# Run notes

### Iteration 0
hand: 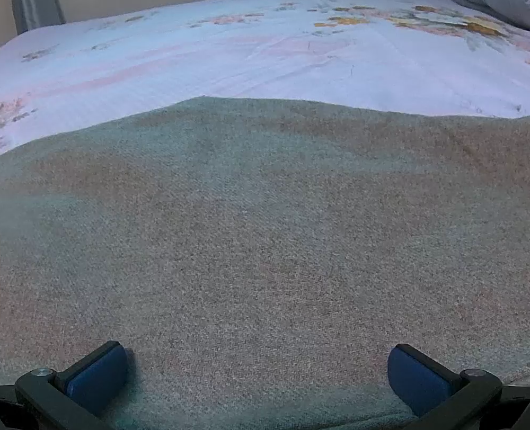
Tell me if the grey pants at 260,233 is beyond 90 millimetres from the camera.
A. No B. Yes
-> B. Yes
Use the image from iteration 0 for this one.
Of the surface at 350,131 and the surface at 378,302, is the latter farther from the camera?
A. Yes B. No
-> B. No

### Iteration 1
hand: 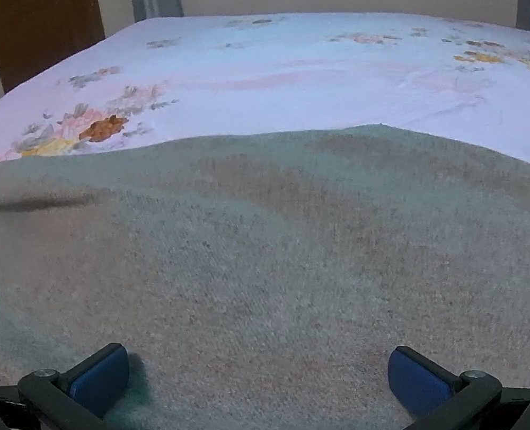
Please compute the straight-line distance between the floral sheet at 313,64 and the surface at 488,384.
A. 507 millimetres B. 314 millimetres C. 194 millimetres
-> A. 507 millimetres

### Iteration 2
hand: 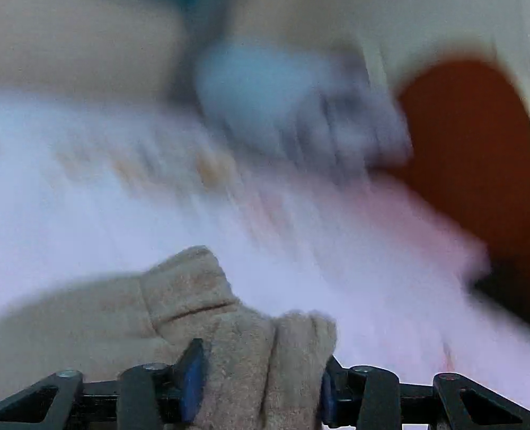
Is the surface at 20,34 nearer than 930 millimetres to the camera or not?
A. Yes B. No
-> B. No
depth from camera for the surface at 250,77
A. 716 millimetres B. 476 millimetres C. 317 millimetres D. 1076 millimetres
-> D. 1076 millimetres
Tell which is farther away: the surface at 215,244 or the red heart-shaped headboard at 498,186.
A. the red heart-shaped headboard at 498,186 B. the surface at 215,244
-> A. the red heart-shaped headboard at 498,186
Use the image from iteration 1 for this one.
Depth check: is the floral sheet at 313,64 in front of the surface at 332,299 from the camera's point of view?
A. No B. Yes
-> A. No
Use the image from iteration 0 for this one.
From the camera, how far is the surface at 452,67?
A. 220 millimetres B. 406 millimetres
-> B. 406 millimetres

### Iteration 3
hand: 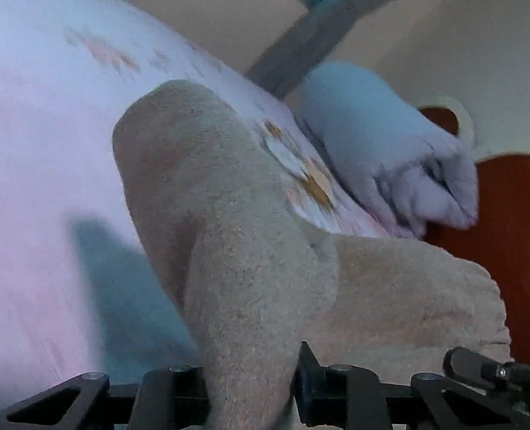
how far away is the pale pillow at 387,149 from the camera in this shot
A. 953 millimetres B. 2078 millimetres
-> A. 953 millimetres
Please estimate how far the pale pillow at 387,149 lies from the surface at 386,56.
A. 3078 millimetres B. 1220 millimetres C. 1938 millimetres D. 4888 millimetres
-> B. 1220 millimetres
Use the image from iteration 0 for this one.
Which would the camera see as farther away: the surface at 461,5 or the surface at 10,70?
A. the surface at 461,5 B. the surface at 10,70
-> A. the surface at 461,5
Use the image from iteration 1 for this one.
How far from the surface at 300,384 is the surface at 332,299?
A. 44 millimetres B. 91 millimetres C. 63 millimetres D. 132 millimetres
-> A. 44 millimetres
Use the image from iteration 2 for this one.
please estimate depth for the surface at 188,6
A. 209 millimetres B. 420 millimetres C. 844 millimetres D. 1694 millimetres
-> D. 1694 millimetres
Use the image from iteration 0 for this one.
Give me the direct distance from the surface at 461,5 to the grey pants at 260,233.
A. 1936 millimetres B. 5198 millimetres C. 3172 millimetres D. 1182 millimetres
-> D. 1182 millimetres
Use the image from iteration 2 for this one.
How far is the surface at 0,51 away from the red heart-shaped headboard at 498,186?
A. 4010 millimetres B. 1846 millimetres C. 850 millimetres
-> B. 1846 millimetres
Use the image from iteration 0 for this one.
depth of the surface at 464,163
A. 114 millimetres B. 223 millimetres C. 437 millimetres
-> B. 223 millimetres
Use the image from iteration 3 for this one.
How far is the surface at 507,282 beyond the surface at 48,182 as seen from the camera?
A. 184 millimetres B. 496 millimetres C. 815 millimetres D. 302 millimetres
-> C. 815 millimetres
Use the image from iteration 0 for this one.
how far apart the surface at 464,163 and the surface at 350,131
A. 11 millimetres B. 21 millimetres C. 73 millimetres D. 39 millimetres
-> C. 73 millimetres
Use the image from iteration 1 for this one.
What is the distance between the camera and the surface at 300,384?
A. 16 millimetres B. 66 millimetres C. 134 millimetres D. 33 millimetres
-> C. 134 millimetres
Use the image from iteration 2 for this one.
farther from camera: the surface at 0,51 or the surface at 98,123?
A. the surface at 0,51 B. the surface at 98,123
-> A. the surface at 0,51
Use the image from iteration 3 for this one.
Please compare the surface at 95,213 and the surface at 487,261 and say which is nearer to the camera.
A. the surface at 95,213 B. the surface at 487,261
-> A. the surface at 95,213
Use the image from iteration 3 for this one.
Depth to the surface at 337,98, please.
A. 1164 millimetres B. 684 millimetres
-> A. 1164 millimetres
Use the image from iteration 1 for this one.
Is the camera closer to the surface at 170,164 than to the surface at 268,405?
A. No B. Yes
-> A. No
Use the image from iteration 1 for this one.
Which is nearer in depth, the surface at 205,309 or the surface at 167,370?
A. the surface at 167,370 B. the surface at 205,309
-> A. the surface at 167,370
